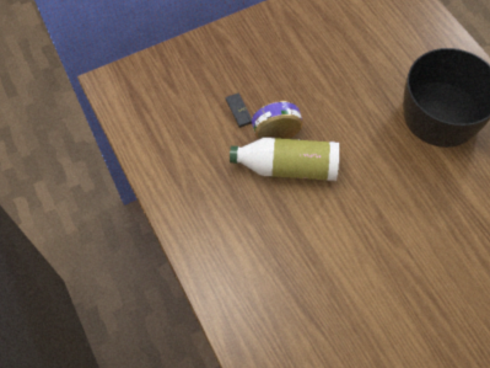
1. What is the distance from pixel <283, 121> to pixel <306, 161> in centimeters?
About 8 cm.
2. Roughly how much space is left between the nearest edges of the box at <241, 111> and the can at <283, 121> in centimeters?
About 2 cm.
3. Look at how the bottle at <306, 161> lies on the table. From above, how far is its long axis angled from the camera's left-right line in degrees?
About 5°.
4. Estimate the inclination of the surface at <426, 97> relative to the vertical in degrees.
About 90°.
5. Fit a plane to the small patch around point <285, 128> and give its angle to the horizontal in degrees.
About 90°.
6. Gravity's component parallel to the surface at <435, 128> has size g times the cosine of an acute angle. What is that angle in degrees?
About 5°.
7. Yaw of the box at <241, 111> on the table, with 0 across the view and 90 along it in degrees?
About 67°.
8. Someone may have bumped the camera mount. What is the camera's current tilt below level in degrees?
About 63°.
